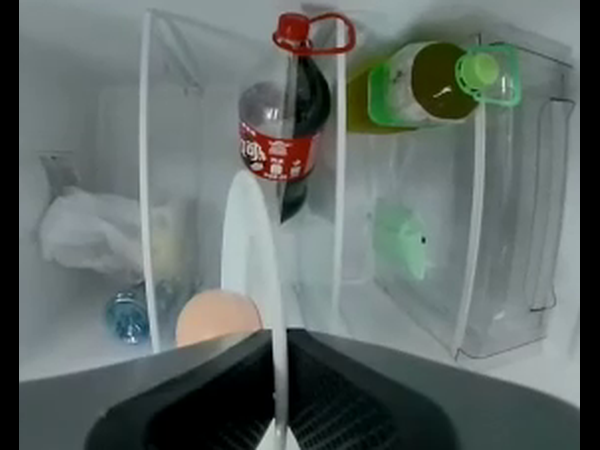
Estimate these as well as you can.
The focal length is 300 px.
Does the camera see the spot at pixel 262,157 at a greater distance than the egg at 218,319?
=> yes
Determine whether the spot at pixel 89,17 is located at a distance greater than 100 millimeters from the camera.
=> yes
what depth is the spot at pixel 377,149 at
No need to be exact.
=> about 567 millimeters
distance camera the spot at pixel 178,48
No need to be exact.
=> about 335 millimeters
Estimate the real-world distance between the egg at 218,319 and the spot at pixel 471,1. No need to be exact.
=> about 338 millimeters
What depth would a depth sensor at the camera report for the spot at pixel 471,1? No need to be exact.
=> about 220 millimeters
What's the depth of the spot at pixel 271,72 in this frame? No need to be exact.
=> about 319 millimeters
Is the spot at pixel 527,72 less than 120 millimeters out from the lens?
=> no
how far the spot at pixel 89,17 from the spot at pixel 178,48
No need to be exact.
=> about 124 millimeters
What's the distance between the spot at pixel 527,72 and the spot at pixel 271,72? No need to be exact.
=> about 304 millimeters
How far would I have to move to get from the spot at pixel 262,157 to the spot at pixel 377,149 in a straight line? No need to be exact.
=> about 309 millimeters
